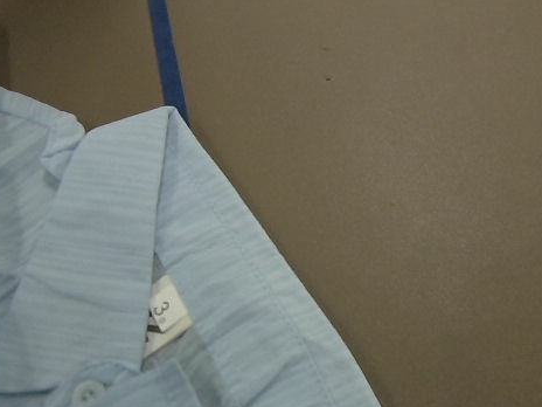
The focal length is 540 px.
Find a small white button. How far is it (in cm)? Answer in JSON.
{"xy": [88, 390], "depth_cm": 18.8}
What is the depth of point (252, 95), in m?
0.261
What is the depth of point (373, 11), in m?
0.284
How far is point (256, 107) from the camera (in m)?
0.256
